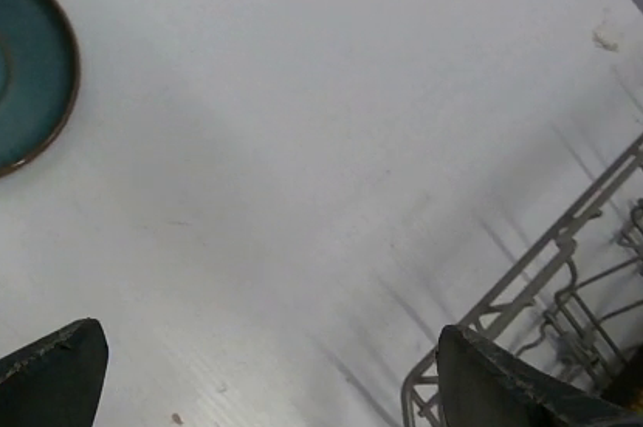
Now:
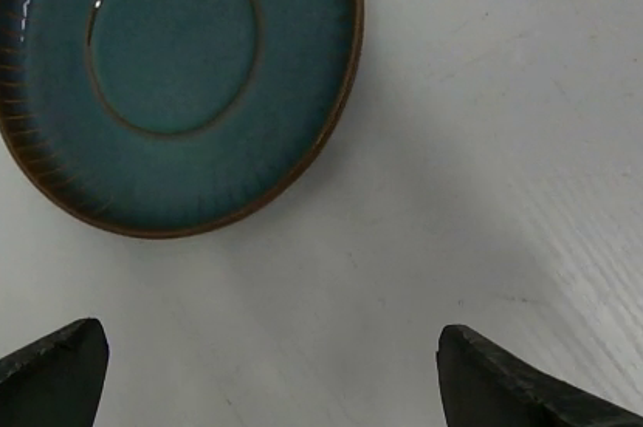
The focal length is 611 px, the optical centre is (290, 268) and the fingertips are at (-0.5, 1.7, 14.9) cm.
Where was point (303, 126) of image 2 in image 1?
[41, 128]
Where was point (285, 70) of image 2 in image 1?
[28, 94]
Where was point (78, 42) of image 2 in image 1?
out of view
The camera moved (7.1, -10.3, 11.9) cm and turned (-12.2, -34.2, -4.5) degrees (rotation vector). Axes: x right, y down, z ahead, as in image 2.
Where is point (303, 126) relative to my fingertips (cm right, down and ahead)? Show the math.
Match in image 1: (41, 128)
Lens distortion: small
Corrected for the turn = (41, 128) rotated by (12.2, 34.2, 4.5) degrees = (435, -16)
Parallax in y = -16 − 126 = -142 px
Pixels from centre = -16 − 268 = -284 px
Depth = (focal length × move down − pixels from centre × move ahead) ÷ parallax = (611 × (-10.3) − (-284) × 11.9) ÷ (-142) = (-6293.3 − (-3379.6)) ÷ (-142) = -2913.7 ÷ (-142) = 20.5 cm
Right of the camera = (x − centre x) × depth ÷ focal length = (303 − 290) × 20.5 ÷ 611 = 0.4 cm
Down from the camera = (y − centre y) × depth ÷ focal length = (126 − 268) × 20.5 ÷ 611 = -4.8 cm
Offset = (right, down, depth) − fingertips = (0.4, -4.8, 20.5) − (-0.5, 1.7, 14.9) = (0.9, -6.5, 5.6) cm
Between the fingers? no
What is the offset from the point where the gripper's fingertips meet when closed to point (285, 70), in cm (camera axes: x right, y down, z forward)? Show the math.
Match in image 1: (28, 94)
Lens distortion: small
Corrected for the turn = (28, 94) rotated by (12.2, 34.2, 4.5) degrees = (424, -51)
Parallax in x = 424 − 285 = 139 px
Pixels from centre = 424 − 290 = 134 px
Depth = (focal length × move right − pixels from centre × move ahead) ÷ parallax = (611 × 7.1 − 134 × 11.9) ÷ 139 = (4338.1 − 1594.6) ÷ 139 = 2743.5 ÷ 139 = 19.7 cm
Right of the camera = (x − centre x) × depth ÷ focal length = (285 − 290) × 19.7 ÷ 611 = -0.2 cm
Down from the camera = (y − centre y) × depth ÷ focal length = (70 − 268) × 19.7 ÷ 611 = -6.4 cm
Offset = (right, down, depth) − fingertips = (-0.2, -6.4, 19.7) − (-0.5, 1.7, 14.9) = (0.3, -8.1, 4.8) cm
Between the fingers? no
